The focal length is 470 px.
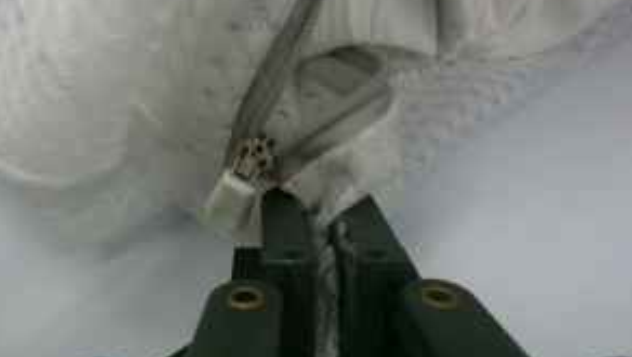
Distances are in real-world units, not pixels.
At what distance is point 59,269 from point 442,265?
0.10 meters

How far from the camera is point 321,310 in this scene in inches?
3.25

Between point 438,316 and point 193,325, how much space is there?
2.91 inches

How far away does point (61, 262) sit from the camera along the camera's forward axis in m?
0.12

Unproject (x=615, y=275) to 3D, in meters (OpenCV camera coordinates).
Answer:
(0.075, 0.025, 0.124)

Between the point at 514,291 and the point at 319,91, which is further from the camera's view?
the point at 514,291

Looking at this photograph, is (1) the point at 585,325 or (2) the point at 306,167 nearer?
(2) the point at 306,167

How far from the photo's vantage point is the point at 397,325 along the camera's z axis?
0.07m

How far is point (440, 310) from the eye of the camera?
0.07 m

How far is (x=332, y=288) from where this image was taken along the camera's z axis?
0.272ft

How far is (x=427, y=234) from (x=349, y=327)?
6.3 cm

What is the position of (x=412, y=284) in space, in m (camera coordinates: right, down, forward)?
(0.014, 0.016, 0.072)

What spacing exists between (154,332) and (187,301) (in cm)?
1.1

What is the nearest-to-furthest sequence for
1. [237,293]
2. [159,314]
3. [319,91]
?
[237,293] < [319,91] < [159,314]

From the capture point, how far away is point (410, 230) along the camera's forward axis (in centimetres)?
13.1

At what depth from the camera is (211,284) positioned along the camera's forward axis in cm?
12.1

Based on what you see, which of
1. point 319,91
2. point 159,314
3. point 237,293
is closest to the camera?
point 237,293

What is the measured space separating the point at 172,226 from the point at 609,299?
0.11 m

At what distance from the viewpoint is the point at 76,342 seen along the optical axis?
11.4cm

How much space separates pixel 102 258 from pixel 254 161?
6.5 centimetres

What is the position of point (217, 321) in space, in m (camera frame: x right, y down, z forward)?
(-0.014, 0.020, 0.063)

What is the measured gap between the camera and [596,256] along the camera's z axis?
0.13 metres

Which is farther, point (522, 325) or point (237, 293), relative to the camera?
point (522, 325)
